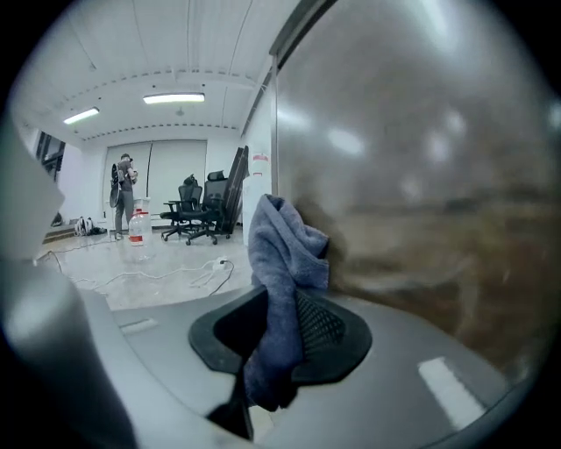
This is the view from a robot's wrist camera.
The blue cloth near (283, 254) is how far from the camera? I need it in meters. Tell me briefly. 0.11 meters or so.
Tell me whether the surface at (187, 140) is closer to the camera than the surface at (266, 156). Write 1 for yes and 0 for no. 0
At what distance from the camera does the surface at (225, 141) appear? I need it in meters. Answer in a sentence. That's 2.99 meters.
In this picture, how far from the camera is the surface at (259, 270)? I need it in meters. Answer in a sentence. I'd say 0.11 meters.
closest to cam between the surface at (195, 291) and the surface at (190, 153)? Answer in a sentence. The closer one is the surface at (195, 291).
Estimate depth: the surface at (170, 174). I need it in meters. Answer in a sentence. It's 2.55 meters away.
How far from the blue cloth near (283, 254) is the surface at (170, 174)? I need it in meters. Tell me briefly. Roughly 3.95 meters.
